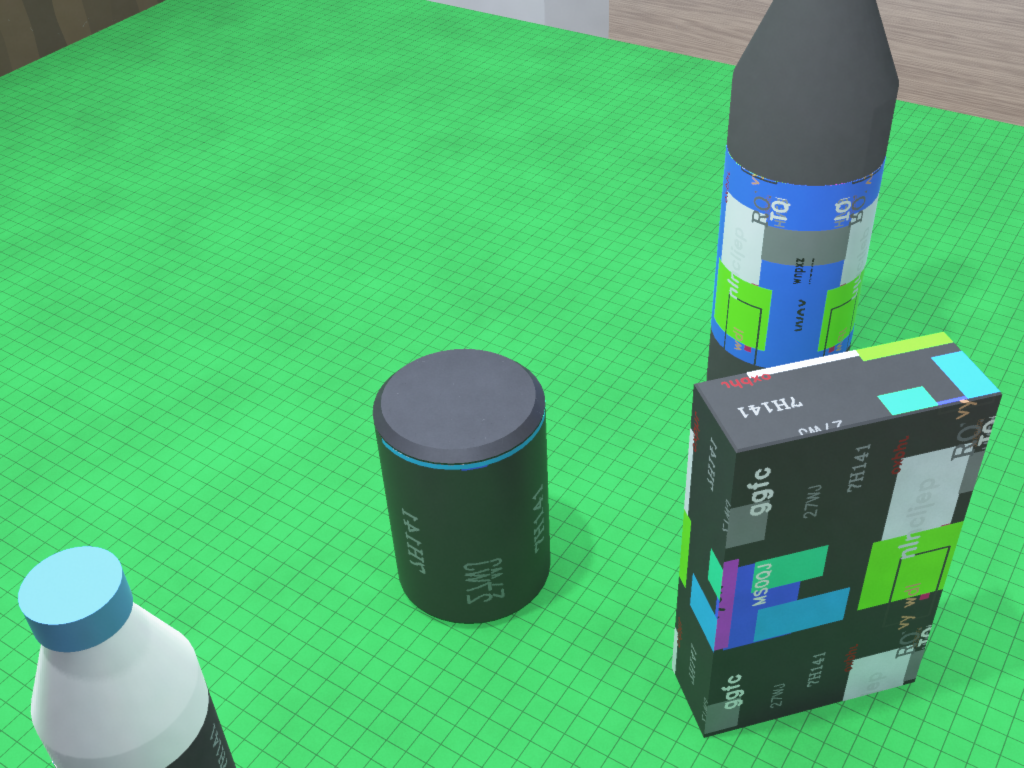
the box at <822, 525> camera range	407 mm.
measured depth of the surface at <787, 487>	389 mm.
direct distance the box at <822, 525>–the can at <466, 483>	143 mm.
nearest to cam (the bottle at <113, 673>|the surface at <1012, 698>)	The bottle at <113, 673>.
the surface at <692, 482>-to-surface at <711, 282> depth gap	308 mm.
